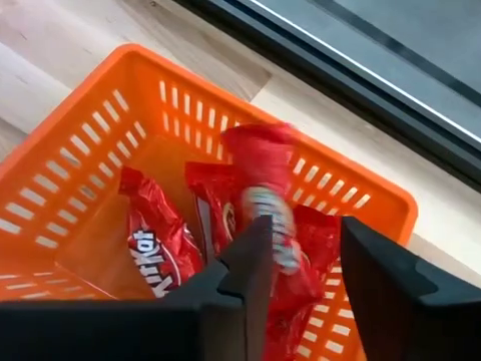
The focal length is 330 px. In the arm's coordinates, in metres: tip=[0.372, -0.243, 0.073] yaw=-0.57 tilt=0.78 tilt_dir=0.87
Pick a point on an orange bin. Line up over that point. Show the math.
Orange bin: pixel (85, 170)
Spot straight below the gripper: (296, 253)
Gap right in the picture ≈ -0.099 m
Gap up in the picture ≈ 0.038 m
Picture right, in the arm's axes = (cos(yaw), sin(yaw)) = (cos(-0.57), sin(-0.57)) = (0.842, -0.540)
Picture up, in the arm's axes = (-sin(yaw), cos(yaw)) = (0.540, 0.842)
Move = gap right × picture right + gap up × picture up = -0.099 × (0.842, -0.540) + 0.038 × (0.540, 0.842) = (-0.063, 0.085) m
New position = tip + move = (0.372, -0.243) + (-0.063, 0.085) = (0.309, -0.158) m
Length of the move = √((-0.063)² + 0.085²) = 0.106 m
Lined up before moving (within 0.02 m)? 0.106 ≥ 0.02, so no
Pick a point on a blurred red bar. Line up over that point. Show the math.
Blurred red bar: pixel (266, 202)
Spot straight below the gripper: (296, 253)
Gap right in the picture ≈ -0.014 m
Gap up in the picture ≈ 0.022 m
Picture right, in the arm's axes = (cos(yaw), sin(yaw)) = (cos(-0.57), sin(-0.57)) = (0.842, -0.540)
Picture up, in the arm's axes = (-sin(yaw), cos(yaw)) = (0.540, 0.842)
Move = gap right × picture right + gap up × picture up = -0.014 × (0.842, -0.540) + 0.022 × (0.540, 0.842) = (0.000, 0.026) m
New position = tip + move = (0.372, -0.243) + (0.000, 0.026) = (0.372, -0.217) m
Length of the move = √(0.000² + 0.026²) = 0.026 m
Lined up before moving (within 0.02 m)? 0.026 ≥ 0.02, so no
